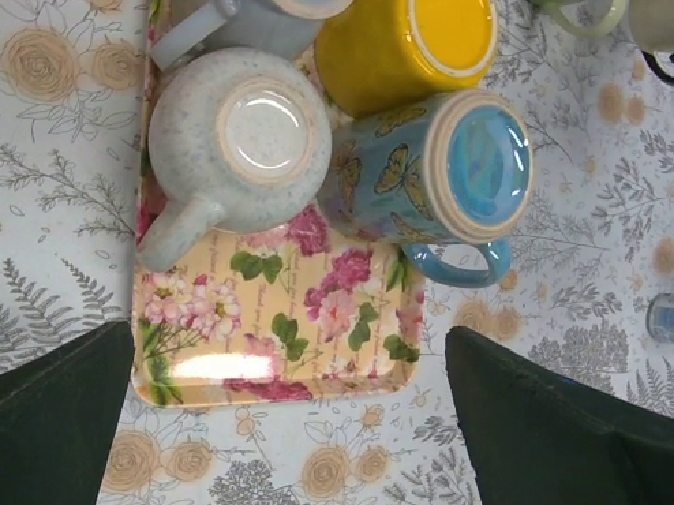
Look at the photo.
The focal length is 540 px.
> Suppose a calibration error shifted a marker from the yellow mug at x=416, y=36 to the speckled white mug at x=240, y=126. In which direction is the shift, right or left?
Left.
> If the yellow mug at x=416, y=36 and the speckled white mug at x=240, y=126 traded places, would the speckled white mug at x=240, y=126 then be on the right or left of the yellow mug at x=416, y=36 in the photo?
Right.
